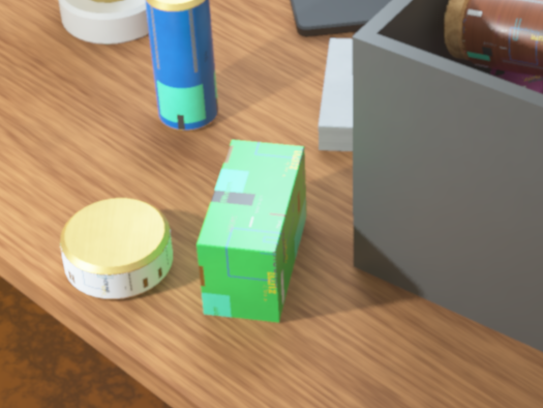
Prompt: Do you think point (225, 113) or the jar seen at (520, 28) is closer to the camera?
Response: The jar seen at (520, 28) is closest.

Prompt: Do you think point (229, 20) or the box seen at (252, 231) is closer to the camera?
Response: The box seen at (252, 231) is closest.

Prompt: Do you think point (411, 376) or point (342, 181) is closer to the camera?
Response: Point (411, 376) is closest.

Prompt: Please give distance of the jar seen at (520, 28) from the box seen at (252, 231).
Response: It comes to 9.5 in.

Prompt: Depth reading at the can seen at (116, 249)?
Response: It's 43.1 in away.

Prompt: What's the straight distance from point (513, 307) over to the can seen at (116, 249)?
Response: Straight line: 11.9 in.

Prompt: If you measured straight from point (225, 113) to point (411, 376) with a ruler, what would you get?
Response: It's about 13.4 in.

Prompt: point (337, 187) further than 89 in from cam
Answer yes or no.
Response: no

